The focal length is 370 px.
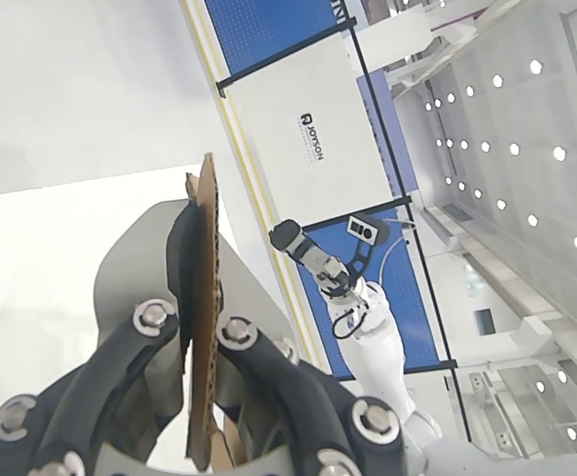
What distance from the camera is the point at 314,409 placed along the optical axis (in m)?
0.07

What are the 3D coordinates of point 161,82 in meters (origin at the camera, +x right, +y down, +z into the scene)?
(-0.739, -0.936, 2.084)

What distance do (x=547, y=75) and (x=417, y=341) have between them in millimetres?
4049

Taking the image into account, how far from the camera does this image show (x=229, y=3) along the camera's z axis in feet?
9.61

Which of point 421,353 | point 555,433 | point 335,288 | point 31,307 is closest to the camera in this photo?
point 31,307

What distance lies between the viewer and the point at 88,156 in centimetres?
128.9

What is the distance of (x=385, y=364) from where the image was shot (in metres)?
0.74

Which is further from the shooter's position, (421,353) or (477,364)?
(477,364)

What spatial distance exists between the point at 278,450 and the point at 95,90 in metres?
1.73

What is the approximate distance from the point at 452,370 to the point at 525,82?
4280 mm

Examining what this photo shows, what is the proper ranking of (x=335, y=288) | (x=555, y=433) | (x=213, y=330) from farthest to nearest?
(x=555, y=433) > (x=335, y=288) > (x=213, y=330)

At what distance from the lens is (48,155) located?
1083 mm

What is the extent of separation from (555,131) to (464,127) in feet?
6.02

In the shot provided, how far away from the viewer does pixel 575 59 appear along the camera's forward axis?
4670 mm

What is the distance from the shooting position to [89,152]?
129.6cm

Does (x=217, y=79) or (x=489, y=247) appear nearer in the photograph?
(x=217, y=79)

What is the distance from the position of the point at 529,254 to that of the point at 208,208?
25.522 ft

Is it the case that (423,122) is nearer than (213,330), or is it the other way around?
(213,330)

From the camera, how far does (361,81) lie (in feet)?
9.69

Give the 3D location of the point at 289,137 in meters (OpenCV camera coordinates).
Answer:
(0.009, -0.833, 3.137)

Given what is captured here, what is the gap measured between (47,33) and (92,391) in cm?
165.2

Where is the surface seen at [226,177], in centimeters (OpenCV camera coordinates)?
(-46.2, -45.7, 277.4)

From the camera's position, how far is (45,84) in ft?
3.77
